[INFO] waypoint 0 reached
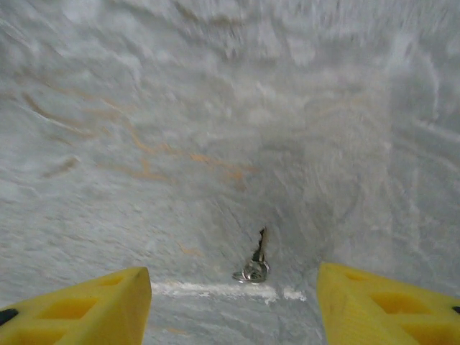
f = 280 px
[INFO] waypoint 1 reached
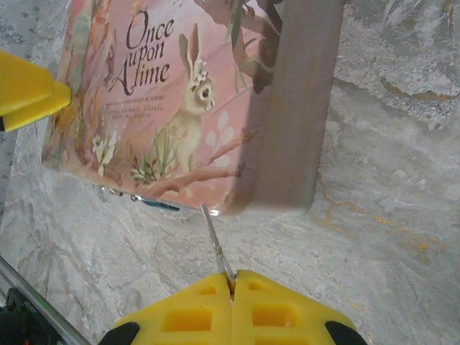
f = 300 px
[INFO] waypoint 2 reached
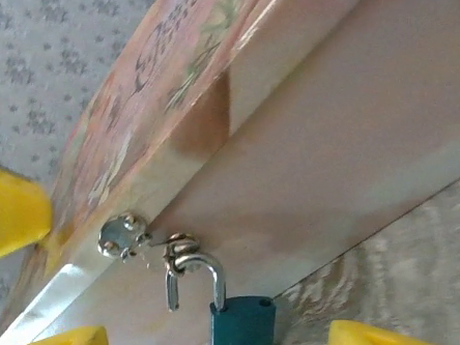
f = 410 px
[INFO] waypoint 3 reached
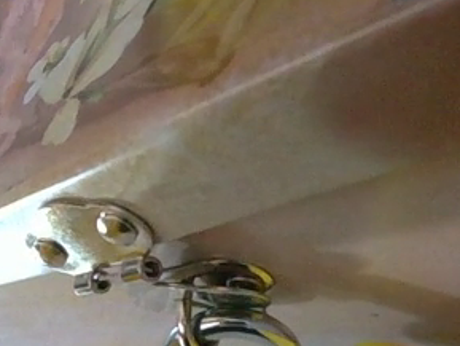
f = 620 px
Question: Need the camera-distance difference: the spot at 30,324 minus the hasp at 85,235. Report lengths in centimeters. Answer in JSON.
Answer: {"estimate_cm": 6.8}

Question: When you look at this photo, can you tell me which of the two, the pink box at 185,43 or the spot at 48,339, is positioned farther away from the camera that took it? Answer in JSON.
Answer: {"estimate": "spot at 48,339"}

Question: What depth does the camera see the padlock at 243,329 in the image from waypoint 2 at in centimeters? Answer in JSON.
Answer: {"estimate_cm": 13.8}

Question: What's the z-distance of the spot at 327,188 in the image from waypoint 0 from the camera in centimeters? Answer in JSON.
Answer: {"estimate_cm": 14.1}

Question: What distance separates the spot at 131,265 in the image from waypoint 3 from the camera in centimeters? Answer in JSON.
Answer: {"estimate_cm": 8.1}

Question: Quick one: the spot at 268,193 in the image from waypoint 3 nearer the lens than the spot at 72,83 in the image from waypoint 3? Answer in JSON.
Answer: {"estimate": true}

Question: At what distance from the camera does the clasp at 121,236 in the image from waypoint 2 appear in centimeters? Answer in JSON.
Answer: {"estimate_cm": 12.2}

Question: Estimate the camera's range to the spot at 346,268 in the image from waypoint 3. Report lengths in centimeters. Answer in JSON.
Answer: {"estimate_cm": 8.4}

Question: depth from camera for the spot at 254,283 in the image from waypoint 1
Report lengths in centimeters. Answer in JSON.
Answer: {"estimate_cm": 8.3}

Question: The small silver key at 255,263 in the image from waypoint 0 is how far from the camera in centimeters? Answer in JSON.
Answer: {"estimate_cm": 14.8}

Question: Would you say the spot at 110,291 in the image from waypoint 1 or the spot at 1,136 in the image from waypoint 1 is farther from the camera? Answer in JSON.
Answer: {"estimate": "spot at 1,136 in the image from waypoint 1"}

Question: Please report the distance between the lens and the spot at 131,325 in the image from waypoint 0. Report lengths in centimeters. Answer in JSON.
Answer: {"estimate_cm": 7.9}

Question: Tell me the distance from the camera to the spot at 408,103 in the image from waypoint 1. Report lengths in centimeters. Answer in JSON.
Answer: {"estimate_cm": 16.9}

